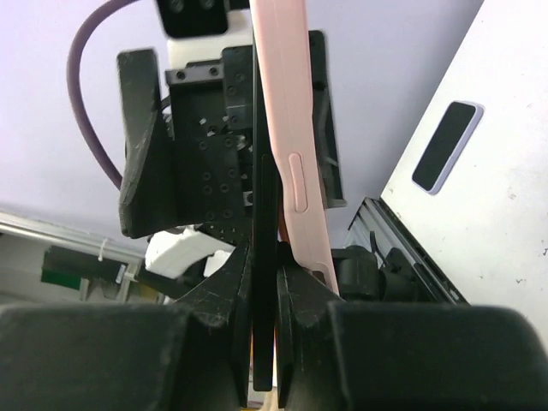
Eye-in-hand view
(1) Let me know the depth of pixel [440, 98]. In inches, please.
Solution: approx. 23.8 in
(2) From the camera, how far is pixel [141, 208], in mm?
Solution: approx. 136 mm
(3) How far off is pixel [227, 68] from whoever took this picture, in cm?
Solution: approx. 19.4 cm
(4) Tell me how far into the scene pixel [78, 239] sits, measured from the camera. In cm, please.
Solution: approx. 73.8 cm
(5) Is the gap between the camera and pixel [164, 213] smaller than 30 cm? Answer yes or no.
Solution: yes
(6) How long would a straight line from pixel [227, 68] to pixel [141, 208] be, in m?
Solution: approx. 0.103 m
